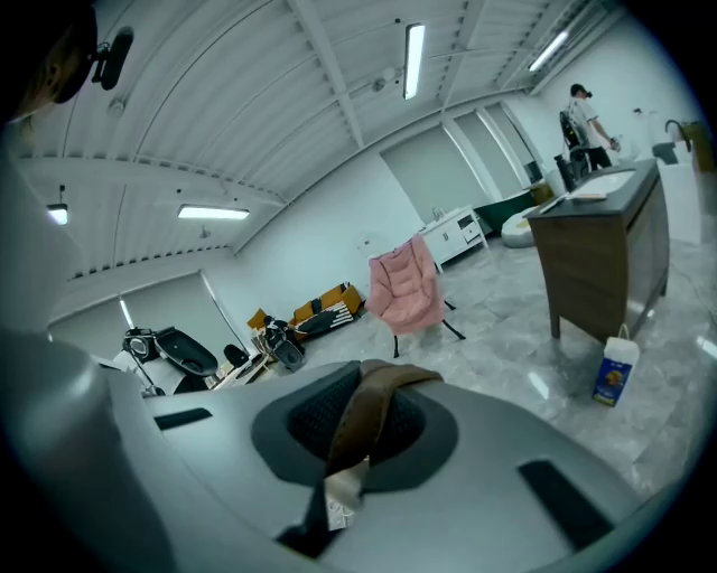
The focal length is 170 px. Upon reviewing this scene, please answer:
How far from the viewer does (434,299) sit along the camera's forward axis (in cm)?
115.3

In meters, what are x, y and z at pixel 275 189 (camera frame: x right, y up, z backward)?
(-1.593, 1.780, -2.766)

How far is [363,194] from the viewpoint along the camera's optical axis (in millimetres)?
2986

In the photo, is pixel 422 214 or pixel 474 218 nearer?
pixel 474 218

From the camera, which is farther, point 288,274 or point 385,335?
point 288,274

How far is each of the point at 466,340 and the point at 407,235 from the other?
7.672ft

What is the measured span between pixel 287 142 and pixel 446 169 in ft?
9.29

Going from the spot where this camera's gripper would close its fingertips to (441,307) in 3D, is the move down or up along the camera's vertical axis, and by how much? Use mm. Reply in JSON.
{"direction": "down", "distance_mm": 130}

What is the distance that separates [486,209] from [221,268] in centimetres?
552.3

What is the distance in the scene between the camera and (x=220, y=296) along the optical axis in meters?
3.02

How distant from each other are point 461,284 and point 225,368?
425.3cm

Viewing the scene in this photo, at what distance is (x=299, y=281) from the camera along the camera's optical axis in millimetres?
3638

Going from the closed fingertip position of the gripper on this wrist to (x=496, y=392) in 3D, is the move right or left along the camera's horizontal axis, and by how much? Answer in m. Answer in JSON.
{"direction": "right", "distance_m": 0.739}

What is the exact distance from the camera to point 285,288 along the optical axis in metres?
3.74

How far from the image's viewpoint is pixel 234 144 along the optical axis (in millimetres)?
1390

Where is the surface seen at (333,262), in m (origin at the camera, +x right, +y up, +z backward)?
(-0.531, 0.433, -3.409)

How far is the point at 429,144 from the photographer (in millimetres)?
2628

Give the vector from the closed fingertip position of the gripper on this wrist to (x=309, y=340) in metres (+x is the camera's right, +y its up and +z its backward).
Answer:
(-1.015, -1.131, -3.210)

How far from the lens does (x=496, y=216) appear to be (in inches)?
89.66

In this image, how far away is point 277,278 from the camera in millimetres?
3707

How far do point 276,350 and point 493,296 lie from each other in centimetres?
287.9

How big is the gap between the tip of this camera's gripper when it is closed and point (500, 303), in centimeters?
166.1

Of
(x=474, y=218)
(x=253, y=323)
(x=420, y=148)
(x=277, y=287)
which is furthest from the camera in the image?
(x=277, y=287)

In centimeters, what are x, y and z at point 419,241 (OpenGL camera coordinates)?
(56.9, 40.2, -152.2)

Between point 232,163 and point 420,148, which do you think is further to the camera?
point 420,148

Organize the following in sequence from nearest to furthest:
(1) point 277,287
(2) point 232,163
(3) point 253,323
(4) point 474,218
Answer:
(2) point 232,163 < (4) point 474,218 < (3) point 253,323 < (1) point 277,287

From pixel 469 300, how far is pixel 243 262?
4.68 m
